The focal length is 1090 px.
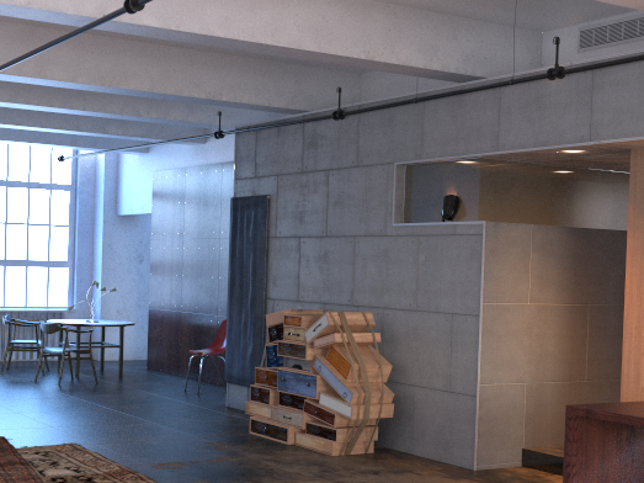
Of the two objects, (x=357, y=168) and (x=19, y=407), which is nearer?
(x=357, y=168)

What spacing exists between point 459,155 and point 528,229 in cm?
89

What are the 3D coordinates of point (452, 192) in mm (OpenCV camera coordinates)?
(1171, -434, 9984)

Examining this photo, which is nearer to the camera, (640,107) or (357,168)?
(640,107)

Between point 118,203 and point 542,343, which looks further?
point 118,203

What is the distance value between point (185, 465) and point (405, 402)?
2282mm

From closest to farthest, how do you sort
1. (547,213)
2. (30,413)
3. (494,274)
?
(494,274), (547,213), (30,413)

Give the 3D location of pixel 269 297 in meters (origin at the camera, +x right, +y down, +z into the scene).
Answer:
(-0.60, 0.64, 12.31)

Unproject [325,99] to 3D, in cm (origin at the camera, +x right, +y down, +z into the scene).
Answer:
(3, -161, 1253)

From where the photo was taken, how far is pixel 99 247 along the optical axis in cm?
1852

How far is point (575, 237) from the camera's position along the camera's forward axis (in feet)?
33.1

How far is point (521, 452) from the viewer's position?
9712 millimetres

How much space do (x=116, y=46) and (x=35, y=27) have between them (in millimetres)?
864

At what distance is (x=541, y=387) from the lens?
985 cm

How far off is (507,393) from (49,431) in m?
4.43

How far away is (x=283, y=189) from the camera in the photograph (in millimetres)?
12151

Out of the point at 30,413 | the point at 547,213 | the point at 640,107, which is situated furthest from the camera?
the point at 30,413

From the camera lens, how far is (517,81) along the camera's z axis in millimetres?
9070

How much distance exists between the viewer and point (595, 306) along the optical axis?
33.6 feet

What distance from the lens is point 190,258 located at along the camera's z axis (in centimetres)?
1615

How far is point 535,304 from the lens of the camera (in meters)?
9.80

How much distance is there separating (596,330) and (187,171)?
783 centimetres

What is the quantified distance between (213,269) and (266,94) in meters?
4.10
